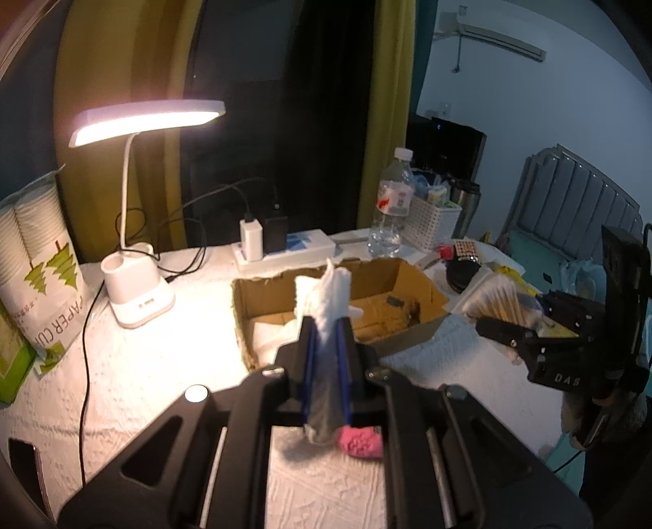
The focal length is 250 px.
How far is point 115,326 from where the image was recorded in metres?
0.257

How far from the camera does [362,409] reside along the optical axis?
0.065 metres

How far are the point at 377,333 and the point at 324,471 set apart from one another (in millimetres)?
201

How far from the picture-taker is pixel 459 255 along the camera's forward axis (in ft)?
1.655

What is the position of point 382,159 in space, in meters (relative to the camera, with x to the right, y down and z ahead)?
(0.253, -0.450, 0.999)

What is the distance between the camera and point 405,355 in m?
0.311

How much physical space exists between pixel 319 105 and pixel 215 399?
1.022 metres

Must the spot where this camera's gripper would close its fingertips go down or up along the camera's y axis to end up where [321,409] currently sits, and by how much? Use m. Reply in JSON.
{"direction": "down", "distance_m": 0.032}

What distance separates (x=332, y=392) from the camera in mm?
101

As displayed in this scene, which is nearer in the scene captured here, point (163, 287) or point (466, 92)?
point (163, 287)

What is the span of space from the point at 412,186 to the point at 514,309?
0.311m

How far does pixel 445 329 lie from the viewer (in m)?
0.355

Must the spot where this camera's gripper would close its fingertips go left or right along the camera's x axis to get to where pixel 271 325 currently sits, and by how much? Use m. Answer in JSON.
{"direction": "left", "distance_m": 0.068}

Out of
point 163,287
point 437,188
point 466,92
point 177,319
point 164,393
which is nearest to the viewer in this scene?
point 164,393

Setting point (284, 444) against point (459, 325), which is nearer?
point (284, 444)

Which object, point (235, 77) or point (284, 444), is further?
point (235, 77)

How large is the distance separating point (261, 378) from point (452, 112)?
231.6cm

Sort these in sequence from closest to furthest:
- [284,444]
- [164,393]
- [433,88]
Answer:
[284,444] → [164,393] → [433,88]

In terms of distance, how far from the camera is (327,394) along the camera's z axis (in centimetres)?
10.1

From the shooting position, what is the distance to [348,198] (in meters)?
1.135

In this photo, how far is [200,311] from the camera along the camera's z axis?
323mm

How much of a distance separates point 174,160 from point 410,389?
21.82 inches

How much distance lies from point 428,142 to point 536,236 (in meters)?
1.233

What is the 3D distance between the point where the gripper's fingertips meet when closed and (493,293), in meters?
0.155

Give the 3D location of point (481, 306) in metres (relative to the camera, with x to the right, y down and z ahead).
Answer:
(0.132, 0.036, 0.177)

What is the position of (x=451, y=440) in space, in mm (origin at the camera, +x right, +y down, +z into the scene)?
(35, 49, 49)

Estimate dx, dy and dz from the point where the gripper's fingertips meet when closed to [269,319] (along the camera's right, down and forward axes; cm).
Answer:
(-7.3, 4.2, 19.6)
